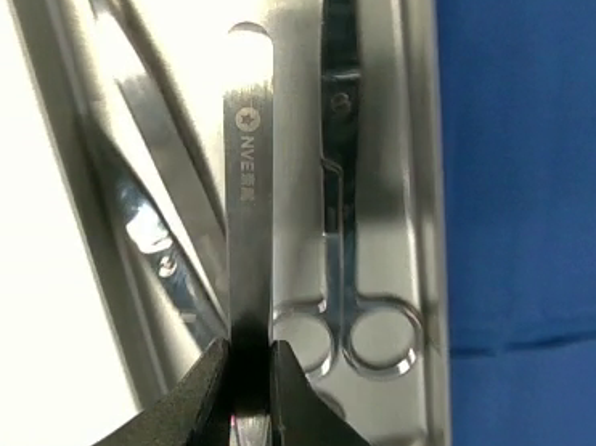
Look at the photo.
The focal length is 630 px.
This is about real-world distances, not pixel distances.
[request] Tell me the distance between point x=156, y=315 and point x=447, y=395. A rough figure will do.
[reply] 0.10 metres or so.
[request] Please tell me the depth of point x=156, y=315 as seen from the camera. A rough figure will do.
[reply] Point x=156, y=315 sits about 0.19 metres away.
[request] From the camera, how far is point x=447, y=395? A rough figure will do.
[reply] Approximately 0.20 metres.
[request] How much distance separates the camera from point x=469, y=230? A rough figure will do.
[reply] Roughly 0.19 metres.
